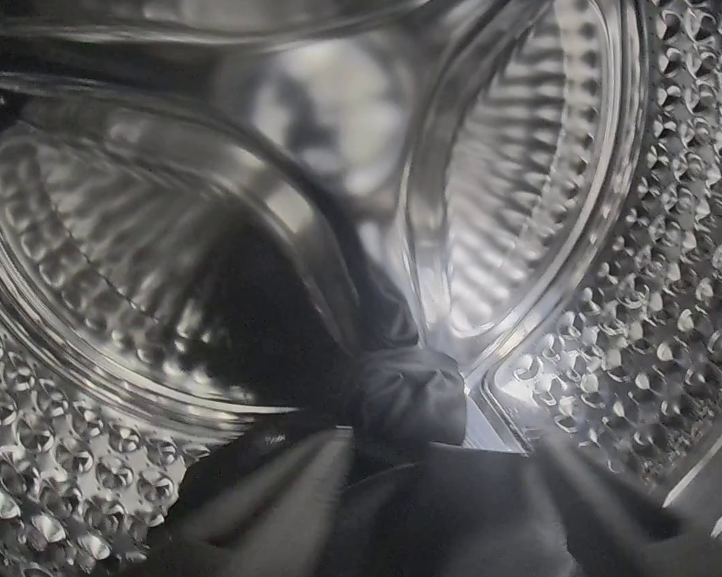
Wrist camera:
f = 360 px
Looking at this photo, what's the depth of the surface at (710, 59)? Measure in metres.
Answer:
Approximately 0.134 m
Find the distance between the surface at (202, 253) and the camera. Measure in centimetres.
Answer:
Approximately 22.2 cm
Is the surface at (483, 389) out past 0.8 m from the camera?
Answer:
No
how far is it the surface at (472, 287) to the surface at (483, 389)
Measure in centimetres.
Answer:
Approximately 10.6 cm
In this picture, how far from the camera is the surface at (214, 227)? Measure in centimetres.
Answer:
Approximately 21.2 cm
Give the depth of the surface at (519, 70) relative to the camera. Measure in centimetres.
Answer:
Approximately 18.9 cm
